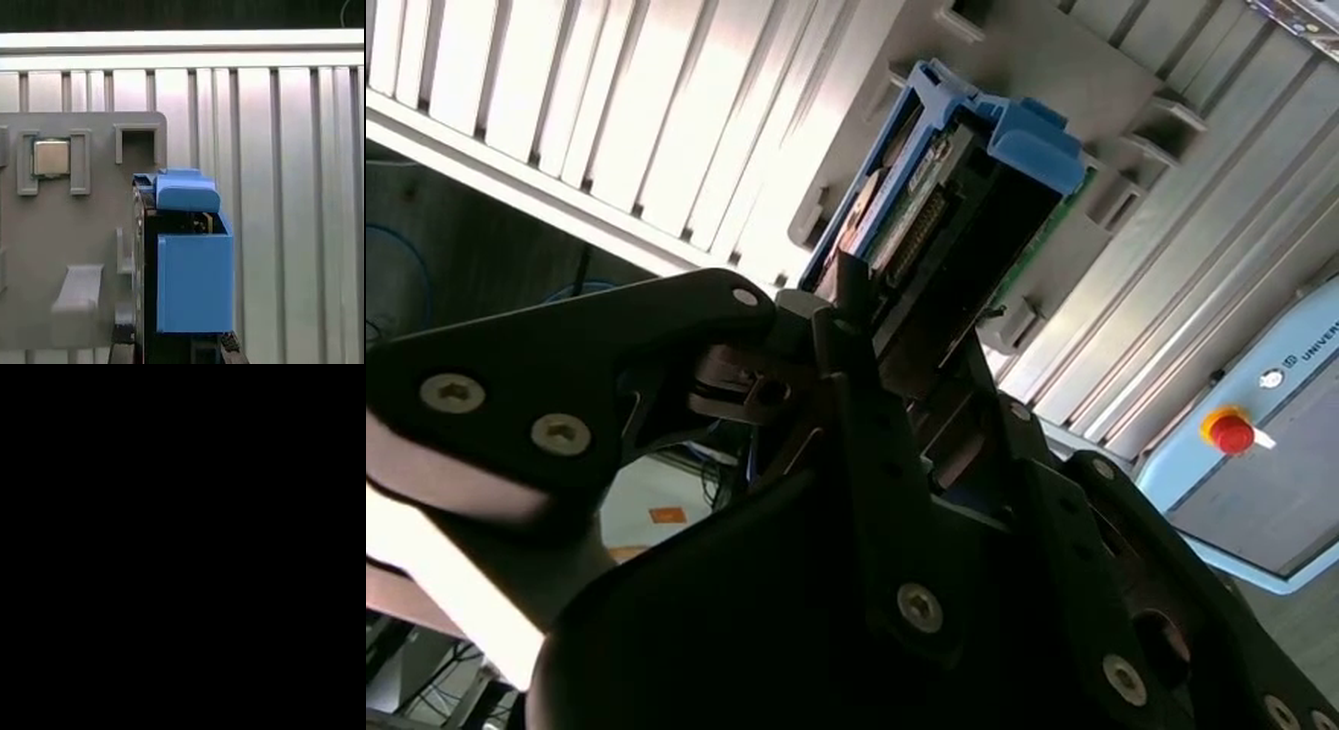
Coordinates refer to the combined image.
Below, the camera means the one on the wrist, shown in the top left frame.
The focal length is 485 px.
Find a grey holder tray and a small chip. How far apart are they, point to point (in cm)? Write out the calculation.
Grey holder tray: pixel (46, 243), depth ≈ 44.1 cm
Small chip: pixel (51, 159), depth ≈ 43.3 cm
Gap in the image plane ≈ 7.7 cm
Depth gap = 44.1 − 43.3 = 0.8 cm
Straight-line distance = √(gap in the image plane² + depth gap²) = √(7.7² + 0.8²) = 7.7 cm
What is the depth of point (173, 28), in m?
1.273
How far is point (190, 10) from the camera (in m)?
1.275
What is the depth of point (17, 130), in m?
0.439
